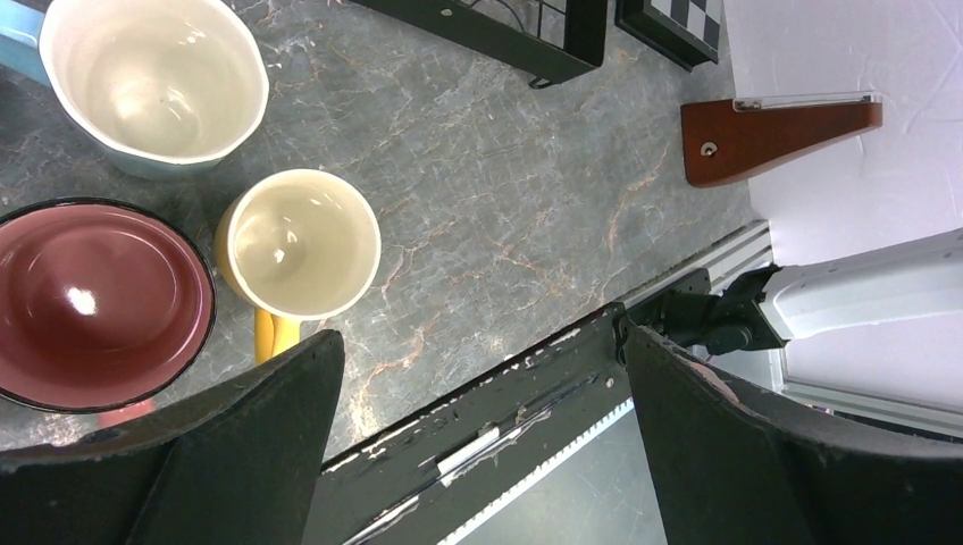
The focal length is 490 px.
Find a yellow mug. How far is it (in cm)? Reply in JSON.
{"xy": [299, 235], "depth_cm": 34.6}
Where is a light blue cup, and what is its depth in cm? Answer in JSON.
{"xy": [149, 65], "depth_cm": 28.0}
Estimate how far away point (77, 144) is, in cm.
28.0
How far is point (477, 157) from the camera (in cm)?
44.7
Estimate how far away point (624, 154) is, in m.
0.570
